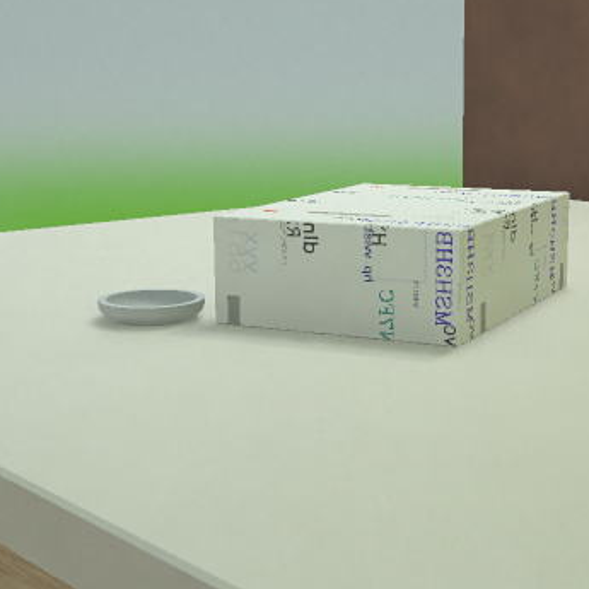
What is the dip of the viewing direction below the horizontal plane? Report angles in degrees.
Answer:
10
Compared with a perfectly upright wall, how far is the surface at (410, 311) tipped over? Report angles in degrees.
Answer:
0
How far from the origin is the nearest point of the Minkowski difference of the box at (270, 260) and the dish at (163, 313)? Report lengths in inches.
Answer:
0.4
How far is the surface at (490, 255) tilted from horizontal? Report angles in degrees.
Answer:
90
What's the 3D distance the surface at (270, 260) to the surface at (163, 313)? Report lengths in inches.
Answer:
2.5
